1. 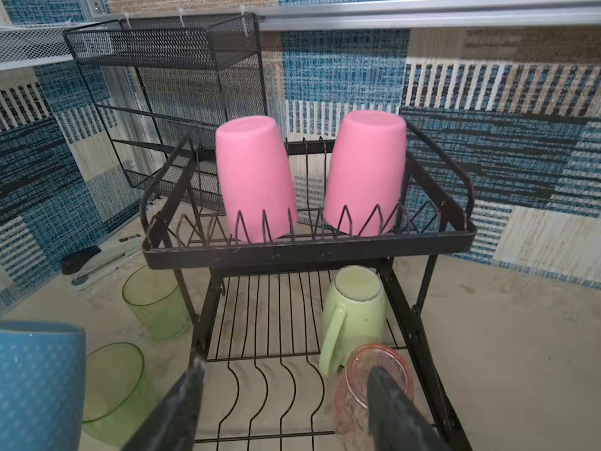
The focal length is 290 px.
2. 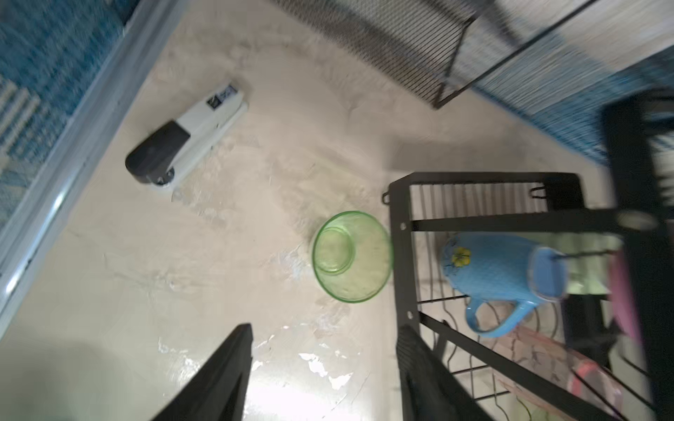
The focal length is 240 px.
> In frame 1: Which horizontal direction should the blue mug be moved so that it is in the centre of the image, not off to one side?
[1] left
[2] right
[2]
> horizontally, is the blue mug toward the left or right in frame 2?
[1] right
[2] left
[1]
